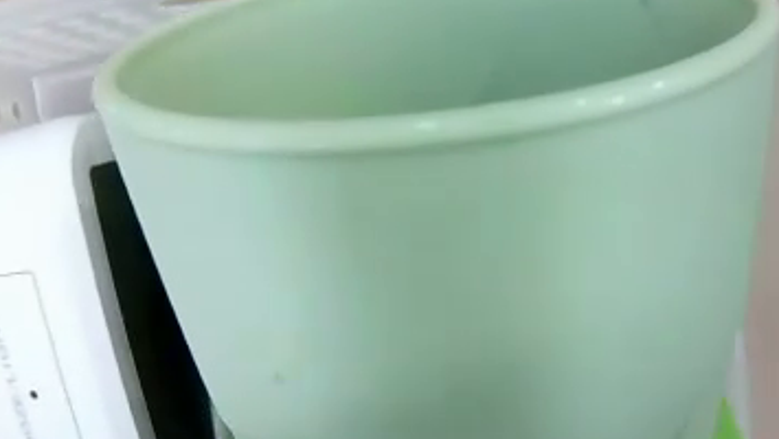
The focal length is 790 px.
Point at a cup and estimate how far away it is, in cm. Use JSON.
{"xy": [448, 194], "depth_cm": 6.1}
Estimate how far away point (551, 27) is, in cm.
12.2
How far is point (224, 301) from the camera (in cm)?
7.4
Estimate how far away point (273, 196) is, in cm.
6.3
